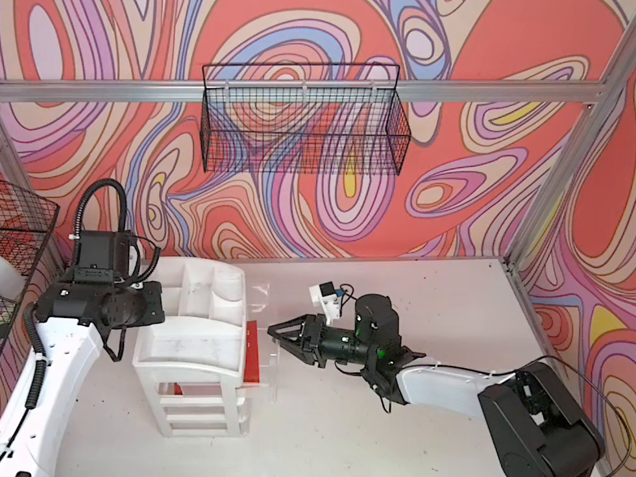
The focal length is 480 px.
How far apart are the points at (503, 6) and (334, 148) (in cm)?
38.2
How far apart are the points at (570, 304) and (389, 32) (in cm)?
69.0
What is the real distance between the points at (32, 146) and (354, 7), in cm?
69.9
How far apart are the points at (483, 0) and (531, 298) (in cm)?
70.1
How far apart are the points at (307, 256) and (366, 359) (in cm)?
55.0
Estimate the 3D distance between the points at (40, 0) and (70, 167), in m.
0.330
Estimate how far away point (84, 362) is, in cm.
52.3
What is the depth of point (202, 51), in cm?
88.4
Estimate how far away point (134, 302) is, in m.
0.674
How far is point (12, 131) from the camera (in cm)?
98.3
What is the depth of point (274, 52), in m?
0.890
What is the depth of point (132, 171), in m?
1.072
